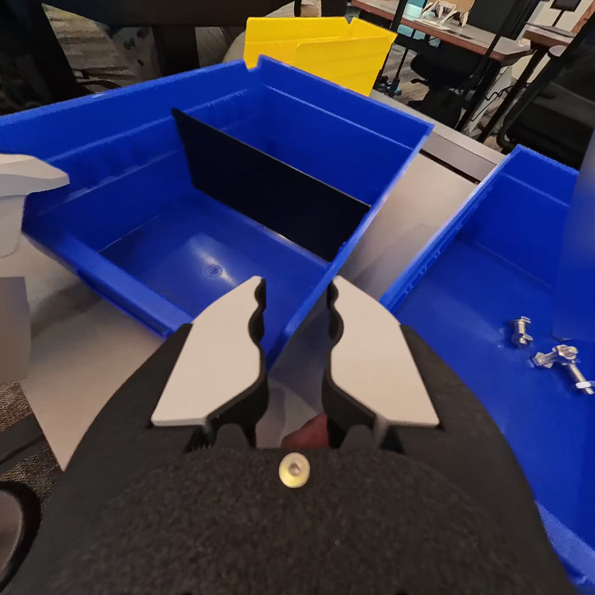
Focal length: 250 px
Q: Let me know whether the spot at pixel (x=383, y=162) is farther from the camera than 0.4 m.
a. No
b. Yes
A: a
